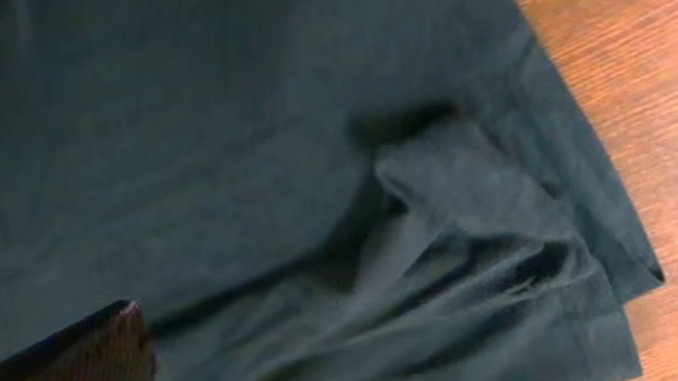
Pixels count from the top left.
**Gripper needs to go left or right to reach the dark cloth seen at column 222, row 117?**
From what I can see, left.

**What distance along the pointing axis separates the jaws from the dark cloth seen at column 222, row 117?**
Looks like 0.217 meters.

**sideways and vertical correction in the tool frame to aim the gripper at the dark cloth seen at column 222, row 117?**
It's 0.111 meters left and 0.058 meters down.

